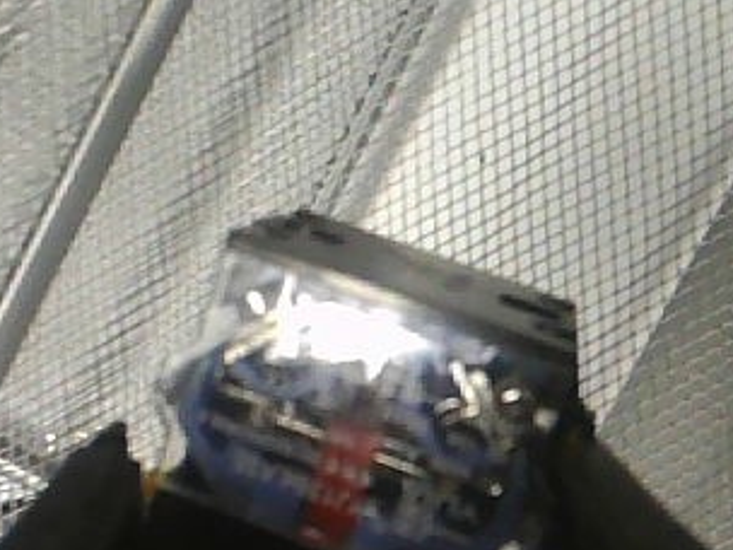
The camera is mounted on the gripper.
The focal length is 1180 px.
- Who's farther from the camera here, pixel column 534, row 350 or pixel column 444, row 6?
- pixel column 444, row 6
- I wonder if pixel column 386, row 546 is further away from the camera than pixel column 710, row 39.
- no
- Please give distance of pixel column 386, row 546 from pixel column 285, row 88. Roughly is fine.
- 249 mm
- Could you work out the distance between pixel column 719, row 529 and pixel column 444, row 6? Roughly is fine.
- 160 mm
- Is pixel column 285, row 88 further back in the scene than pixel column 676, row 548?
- yes
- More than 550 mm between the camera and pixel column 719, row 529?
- no
